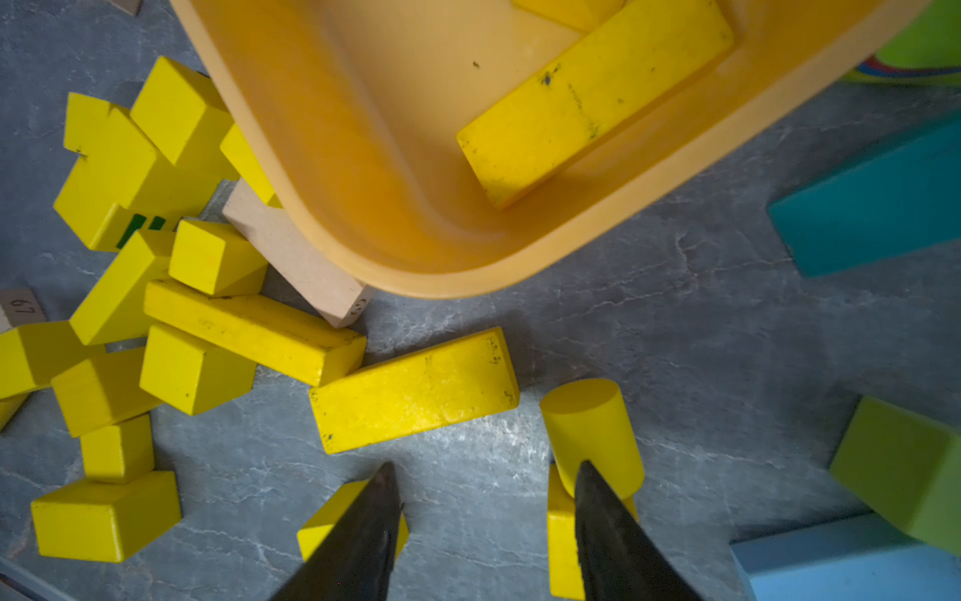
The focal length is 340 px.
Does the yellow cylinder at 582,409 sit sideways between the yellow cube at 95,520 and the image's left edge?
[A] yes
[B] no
B
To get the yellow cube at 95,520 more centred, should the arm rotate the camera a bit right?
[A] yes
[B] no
B
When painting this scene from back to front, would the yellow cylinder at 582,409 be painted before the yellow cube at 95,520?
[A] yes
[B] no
B
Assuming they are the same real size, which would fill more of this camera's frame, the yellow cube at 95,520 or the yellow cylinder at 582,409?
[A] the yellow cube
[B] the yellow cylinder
B
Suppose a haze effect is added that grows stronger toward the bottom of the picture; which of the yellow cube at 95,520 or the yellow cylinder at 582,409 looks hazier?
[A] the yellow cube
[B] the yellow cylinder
A
